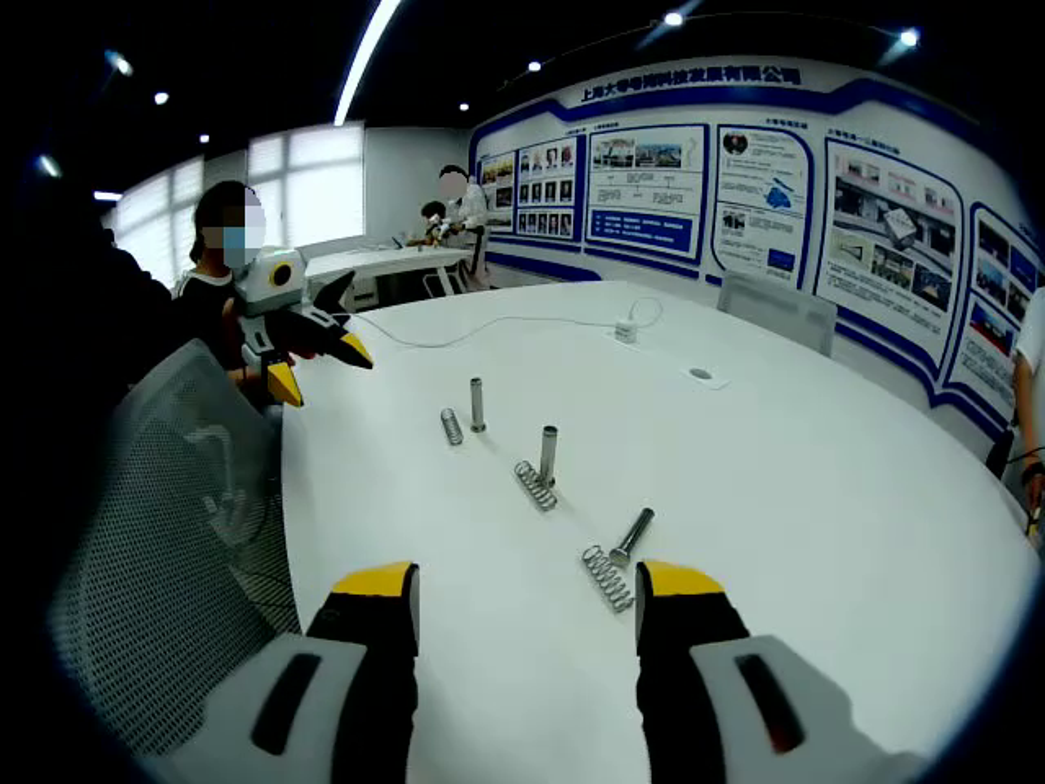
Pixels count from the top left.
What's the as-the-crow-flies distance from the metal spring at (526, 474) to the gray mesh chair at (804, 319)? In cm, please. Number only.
106.4
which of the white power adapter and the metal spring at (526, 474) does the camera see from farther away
white power adapter
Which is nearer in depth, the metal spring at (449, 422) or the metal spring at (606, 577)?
metal spring at (606, 577)
